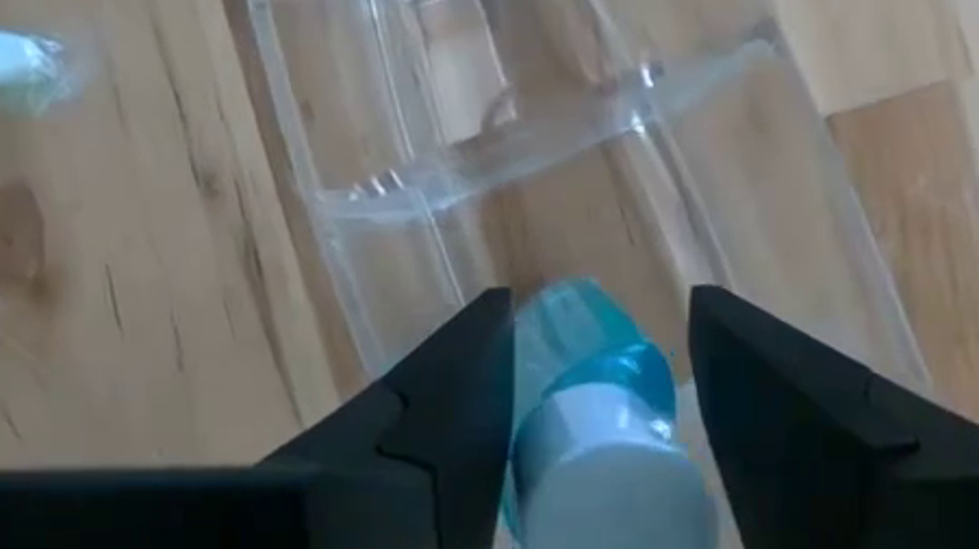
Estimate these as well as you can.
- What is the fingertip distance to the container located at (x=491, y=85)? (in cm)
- About 8.2 centimeters straight-line.
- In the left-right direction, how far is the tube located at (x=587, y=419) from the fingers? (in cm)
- For the tube located at (x=587, y=419): 0.5 centimeters left.
